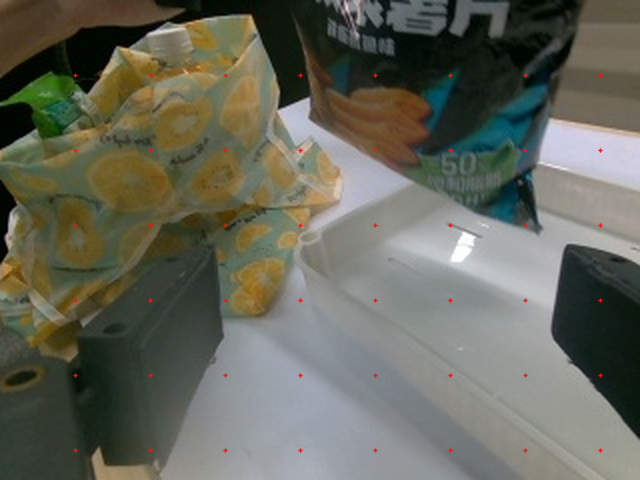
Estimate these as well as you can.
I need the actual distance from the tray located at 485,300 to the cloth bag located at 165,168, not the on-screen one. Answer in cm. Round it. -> 22 centimetres
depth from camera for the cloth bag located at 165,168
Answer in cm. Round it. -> 29 centimetres
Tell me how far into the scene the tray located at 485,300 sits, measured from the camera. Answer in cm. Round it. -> 27 centimetres
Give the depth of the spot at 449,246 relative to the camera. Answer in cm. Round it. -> 32 centimetres
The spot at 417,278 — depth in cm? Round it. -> 29 centimetres
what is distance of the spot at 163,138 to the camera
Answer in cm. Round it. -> 28 centimetres
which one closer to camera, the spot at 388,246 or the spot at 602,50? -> The spot at 388,246
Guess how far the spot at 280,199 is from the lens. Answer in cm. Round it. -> 36 centimetres
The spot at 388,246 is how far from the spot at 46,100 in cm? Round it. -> 28 centimetres
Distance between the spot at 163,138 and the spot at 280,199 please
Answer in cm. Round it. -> 11 centimetres
